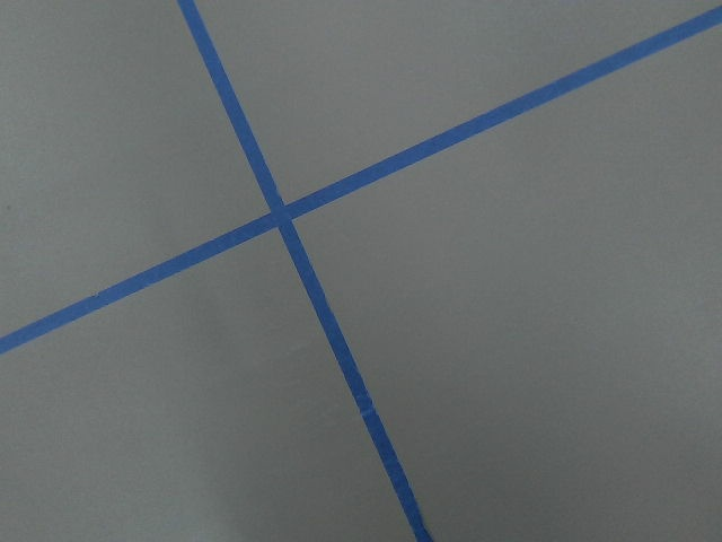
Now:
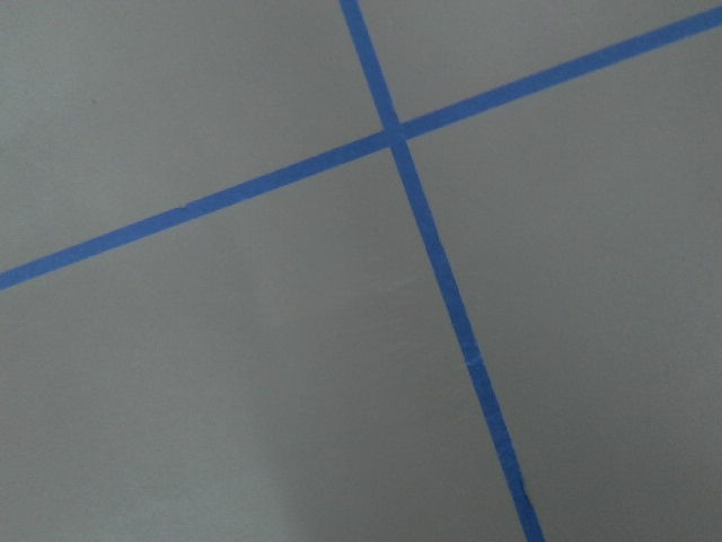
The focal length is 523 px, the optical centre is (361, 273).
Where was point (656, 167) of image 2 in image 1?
[508, 228]
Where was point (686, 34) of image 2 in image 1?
[523, 111]
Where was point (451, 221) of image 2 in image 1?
[337, 289]
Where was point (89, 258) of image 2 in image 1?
[14, 347]
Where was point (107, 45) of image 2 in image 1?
[18, 155]
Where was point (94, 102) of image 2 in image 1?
[9, 206]
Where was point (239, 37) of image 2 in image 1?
[136, 140]
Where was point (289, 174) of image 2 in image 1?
[189, 258]
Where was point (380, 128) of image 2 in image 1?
[268, 211]
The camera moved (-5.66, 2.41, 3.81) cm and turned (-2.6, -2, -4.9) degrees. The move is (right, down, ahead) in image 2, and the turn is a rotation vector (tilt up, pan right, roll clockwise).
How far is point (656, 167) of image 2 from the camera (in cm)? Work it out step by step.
Same point in image 1: (508, 228)
Lens distortion: small
Corrected for the turn = (508, 228) rotated by (2.6, 2, 4.9) degrees = (533, 217)
Parallax in x = 533 − 656 = -123 px
Pixels from centre = 533 − 361 = 172 px
Depth = (focal length × move right − pixels from centre × move ahead) / parallax = (523 × (-5.66) − 172 × 3.81) / (-123) = (-2960.18 − 655.32) / (-123) = -3615.5 / (-123) = 29.4 cm
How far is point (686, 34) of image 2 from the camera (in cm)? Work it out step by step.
Same point in image 1: (523, 111)
Lens distortion: small
Corrected for the turn = (523, 111) rotated by (2.6, 2, 4.9) degrees = (561, 98)
Parallax in x = 561 − 686 = -125 px
Pixels from centre = 561 − 361 = 200 px
Depth = (focal length × move right − pixels from centre × move ahead) / parallax = (523 × (-5.66) − 200 × 3.81) / (-125) = (-2960.18 − 762) / (-125) = -3722.18 / (-125) = 29.8 cm
